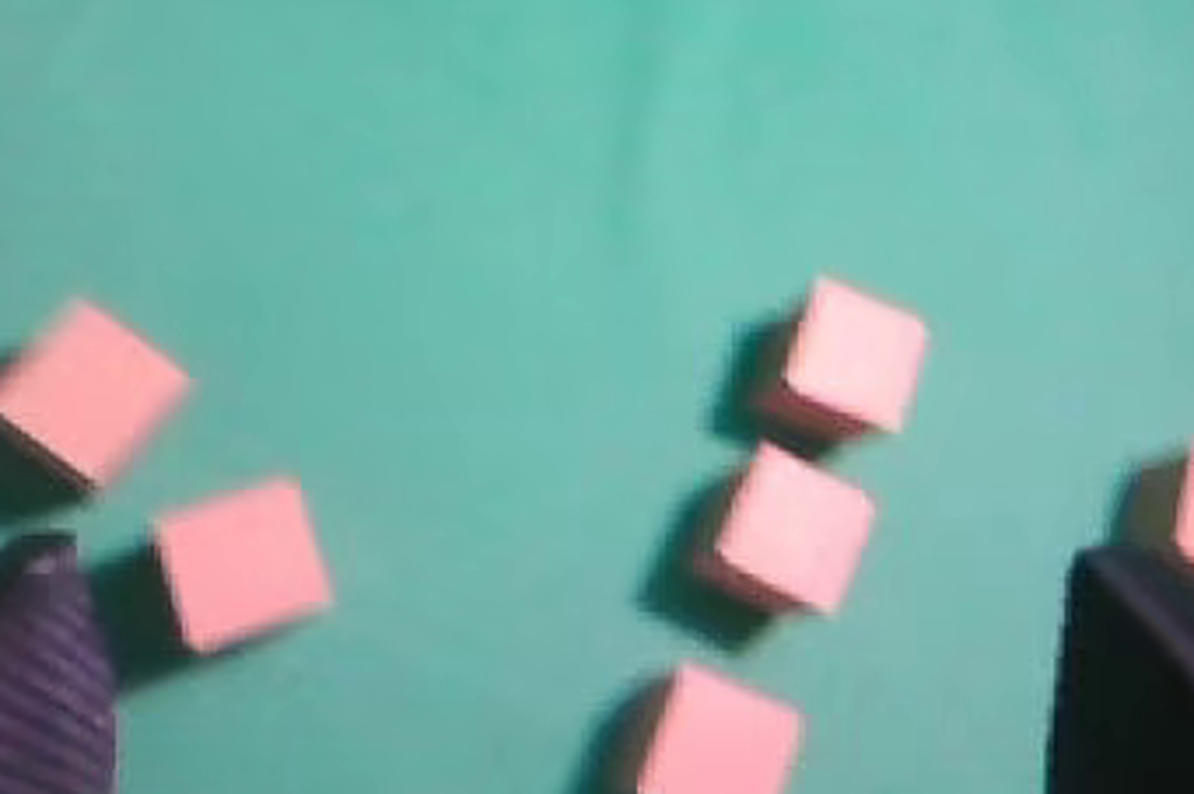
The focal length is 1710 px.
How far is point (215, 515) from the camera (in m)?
0.36
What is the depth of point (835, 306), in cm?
41.0
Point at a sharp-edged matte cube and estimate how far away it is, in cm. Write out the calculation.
Position in the image: (786, 543)
Edges: (756, 604), (824, 469)
Apparent size = sqrt((824 - 756)**2 + (604 - 469)**2) = 151 px
Actual size ~ 3.4 cm
Depth = focal length * actual size / apparent size = 1710 * 3.4 / 151 = 38.5 cm
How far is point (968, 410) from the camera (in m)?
0.44
